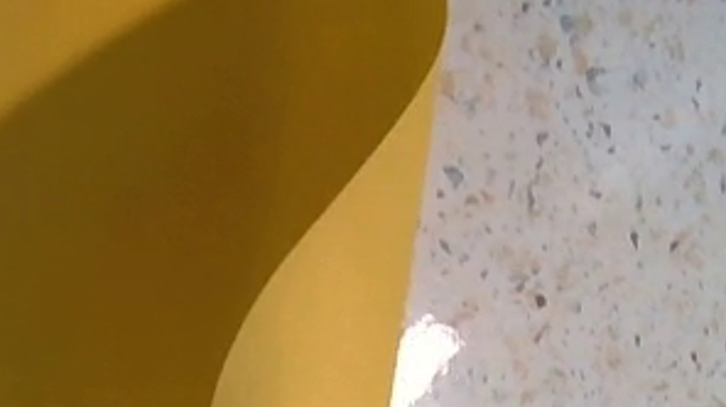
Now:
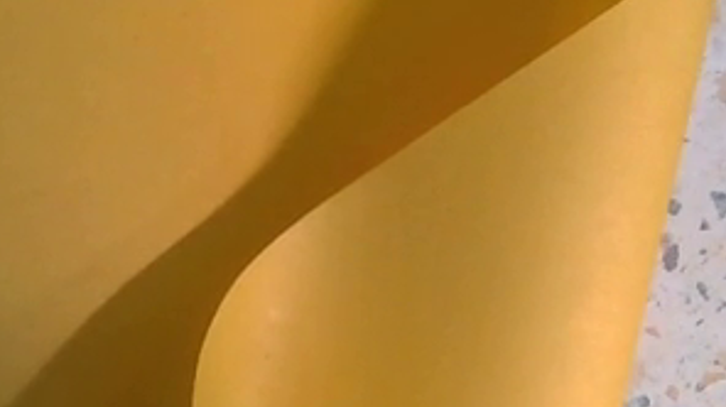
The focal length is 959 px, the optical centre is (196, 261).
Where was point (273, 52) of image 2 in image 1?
[58, 70]
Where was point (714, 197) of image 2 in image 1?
[447, 170]
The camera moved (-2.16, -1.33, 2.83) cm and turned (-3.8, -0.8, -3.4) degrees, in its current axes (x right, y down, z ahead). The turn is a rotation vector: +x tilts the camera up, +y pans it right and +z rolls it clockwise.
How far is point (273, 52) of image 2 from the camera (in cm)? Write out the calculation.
Match in image 1: (58, 70)
Lens distortion: small
Corrected for the turn = (58, 70) rotated by (3.8, 0.8, 3.4) degrees = (83, -4)
Disparity in x = 83 - 273 = -190 px
Pixels from centre = 83 - 196 = -113 px
Depth = (focal length * move right - pixels from centre * move ahead) / disparity = (959 * (-2.16) - (-113) * 2.83) / (-190) = (-2071.44 - (-319.79)) / (-190) = -1751.65 / (-190) = 9.2 cm
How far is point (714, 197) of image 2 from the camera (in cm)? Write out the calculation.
Match in image 1: (447, 170)
Lens distortion: small
Corrected for the turn = (447, 170) rotated by (3.8, 0.8, 3.4) degrees = (470, 121)
Disparity in x = 470 - 714 = -244 px
Pixels from centre = 470 - 196 = 274 px
Depth = (focal length * move right - pixels from centre * move ahead) / disparity = (959 * (-2.16) - 274 * 2.83) / (-244) = (-2071.44 - 775.42) / (-244) = -2846.86 / (-244) = 11.7 cm
